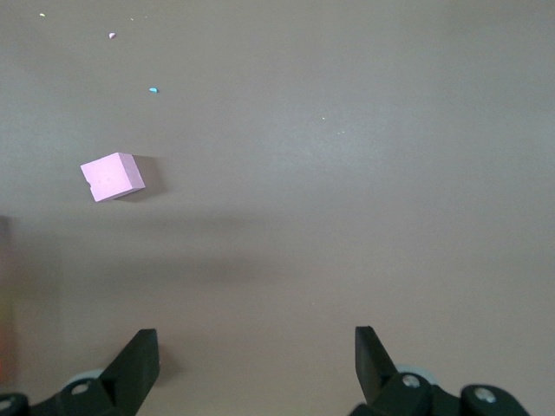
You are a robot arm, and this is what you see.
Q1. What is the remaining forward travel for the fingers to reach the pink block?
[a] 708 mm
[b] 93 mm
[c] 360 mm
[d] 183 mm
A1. [c] 360 mm

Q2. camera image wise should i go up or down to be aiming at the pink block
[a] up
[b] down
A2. [a] up

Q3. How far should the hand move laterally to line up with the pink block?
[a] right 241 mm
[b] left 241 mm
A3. [b] left 241 mm

